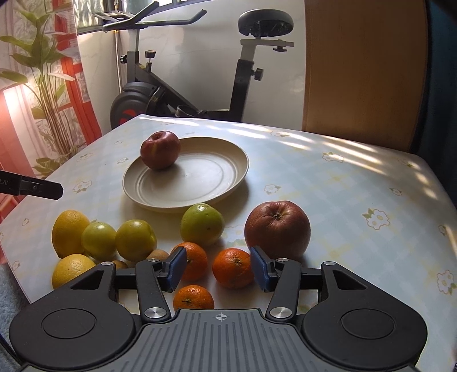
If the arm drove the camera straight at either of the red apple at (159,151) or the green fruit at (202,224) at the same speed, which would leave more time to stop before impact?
The red apple
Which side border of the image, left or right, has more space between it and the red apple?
Right
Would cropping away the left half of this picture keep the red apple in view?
No
